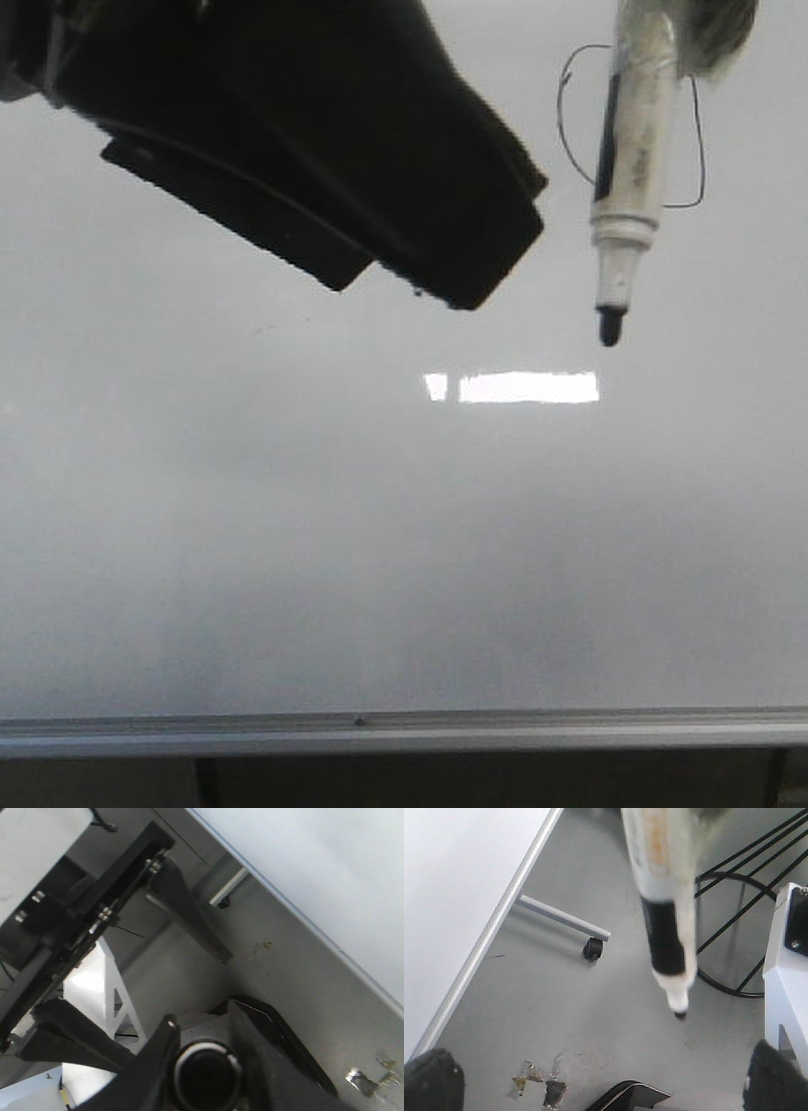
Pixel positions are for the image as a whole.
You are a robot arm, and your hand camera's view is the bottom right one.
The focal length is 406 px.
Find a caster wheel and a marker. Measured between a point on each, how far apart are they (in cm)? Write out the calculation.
Caster wheel: pixel (591, 951), depth ≈ 116.0 cm
Marker: pixel (666, 915), depth ≈ 11.8 cm
Offset across the image ≈ 10.4 cm
Depth offset = 116.0 − 11.8 = 104.2 cm
Distance = √(offset across the image² + depth offset²) = √(10.4² + 104.2²) = 104.7 cm
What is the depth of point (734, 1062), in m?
1.174
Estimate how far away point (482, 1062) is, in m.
1.004
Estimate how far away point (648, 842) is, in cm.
9.9
